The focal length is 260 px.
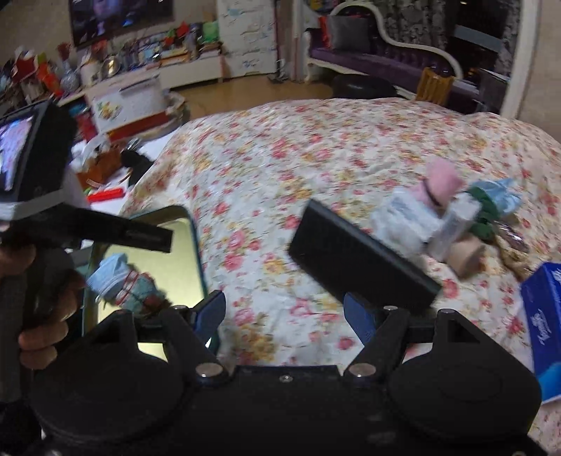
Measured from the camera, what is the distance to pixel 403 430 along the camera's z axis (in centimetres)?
3.6

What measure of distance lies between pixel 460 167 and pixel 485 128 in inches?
8.26

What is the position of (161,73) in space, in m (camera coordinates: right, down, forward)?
(-1.193, -1.492, 1.924)

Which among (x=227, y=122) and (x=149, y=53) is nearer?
(x=227, y=122)

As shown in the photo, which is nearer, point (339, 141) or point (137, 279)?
point (137, 279)

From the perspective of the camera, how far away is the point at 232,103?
1836 mm

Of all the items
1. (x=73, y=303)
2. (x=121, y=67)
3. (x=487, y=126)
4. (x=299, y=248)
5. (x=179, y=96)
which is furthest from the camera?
(x=121, y=67)

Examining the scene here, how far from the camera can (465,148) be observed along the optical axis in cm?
49.3

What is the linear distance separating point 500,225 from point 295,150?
0.35 meters

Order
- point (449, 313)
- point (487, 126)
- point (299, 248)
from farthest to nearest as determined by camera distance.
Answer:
point (487, 126) > point (299, 248) > point (449, 313)

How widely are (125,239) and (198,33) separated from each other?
2.94 m

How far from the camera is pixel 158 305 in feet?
1.07

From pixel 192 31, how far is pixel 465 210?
9.914ft

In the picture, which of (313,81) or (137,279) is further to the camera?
(313,81)

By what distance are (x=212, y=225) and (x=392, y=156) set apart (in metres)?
0.34

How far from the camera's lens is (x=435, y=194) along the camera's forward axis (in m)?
0.30

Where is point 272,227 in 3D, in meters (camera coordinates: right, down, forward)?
(-0.020, -0.005, 0.335)

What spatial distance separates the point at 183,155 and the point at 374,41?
2117 millimetres

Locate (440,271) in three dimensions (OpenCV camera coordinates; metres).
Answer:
(0.178, 0.047, 0.266)

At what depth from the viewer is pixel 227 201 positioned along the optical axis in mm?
388

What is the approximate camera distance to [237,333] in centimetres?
26.1

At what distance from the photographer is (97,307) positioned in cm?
32.4

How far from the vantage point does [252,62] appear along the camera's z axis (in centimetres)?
229.9
